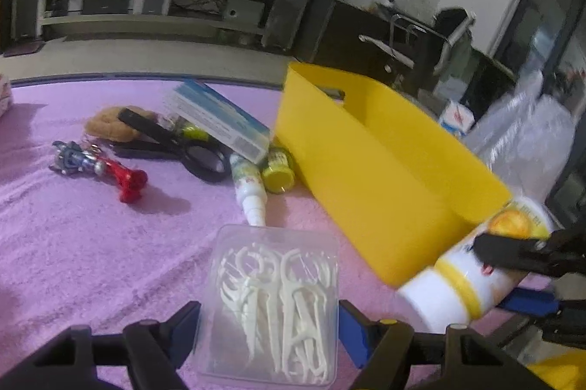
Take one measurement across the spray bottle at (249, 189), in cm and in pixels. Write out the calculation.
Actual span ≈ 2.9 cm
Endpoints: (235, 192), (264, 187)
Span in the image = √((264 - 235)² + (192 - 187)²) = 29 px
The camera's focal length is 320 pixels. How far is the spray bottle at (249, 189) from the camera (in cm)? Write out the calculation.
Depth = focal length · actual span / span in the image = 320 · 2.9 / 29 = 32.0 cm
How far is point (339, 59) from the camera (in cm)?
222.7
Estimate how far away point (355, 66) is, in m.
2.313
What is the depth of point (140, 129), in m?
0.314
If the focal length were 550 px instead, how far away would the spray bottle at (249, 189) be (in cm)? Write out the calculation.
Depth = focal length · actual span / span in the image = 550 · 2.9 / 29 = 55.0 cm
